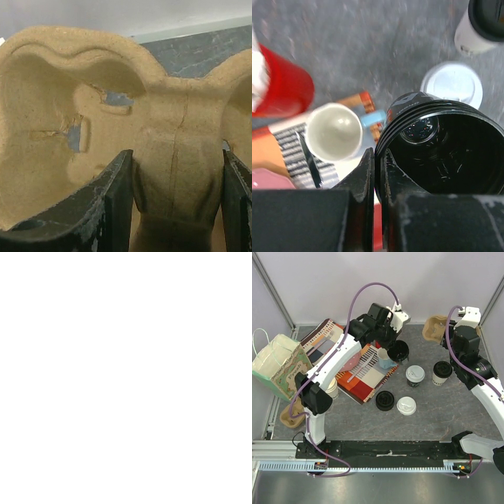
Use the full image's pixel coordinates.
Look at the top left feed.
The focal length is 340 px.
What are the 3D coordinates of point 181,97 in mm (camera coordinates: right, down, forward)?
(22, -11, 131)

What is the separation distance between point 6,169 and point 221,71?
112 millimetres

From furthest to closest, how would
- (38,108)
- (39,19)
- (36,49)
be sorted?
(39,19) > (38,108) > (36,49)

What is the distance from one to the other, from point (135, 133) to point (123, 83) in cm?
2.9

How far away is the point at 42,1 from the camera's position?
589 millimetres

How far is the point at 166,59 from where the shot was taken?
2.004ft

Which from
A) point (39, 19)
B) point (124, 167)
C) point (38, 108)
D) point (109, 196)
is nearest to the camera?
point (109, 196)

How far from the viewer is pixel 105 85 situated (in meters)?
0.17

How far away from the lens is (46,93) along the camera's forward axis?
181 millimetres

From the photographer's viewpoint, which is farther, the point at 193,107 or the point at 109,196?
the point at 193,107

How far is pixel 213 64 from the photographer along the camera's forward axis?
0.58 metres

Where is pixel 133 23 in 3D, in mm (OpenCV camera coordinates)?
(15, -192, 640)

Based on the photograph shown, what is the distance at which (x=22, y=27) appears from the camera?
0.64 metres

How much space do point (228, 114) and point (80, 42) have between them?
0.07 metres

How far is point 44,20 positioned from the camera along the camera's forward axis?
0.62 m

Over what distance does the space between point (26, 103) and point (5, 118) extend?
0.040 feet

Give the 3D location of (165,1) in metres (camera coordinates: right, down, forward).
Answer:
(0.070, -0.223, 0.598)

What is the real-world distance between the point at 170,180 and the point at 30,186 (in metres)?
0.08

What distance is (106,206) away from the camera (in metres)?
0.09

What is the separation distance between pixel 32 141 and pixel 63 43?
5.8 cm

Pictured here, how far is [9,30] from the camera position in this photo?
25.29 inches

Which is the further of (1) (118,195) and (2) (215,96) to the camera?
(2) (215,96)
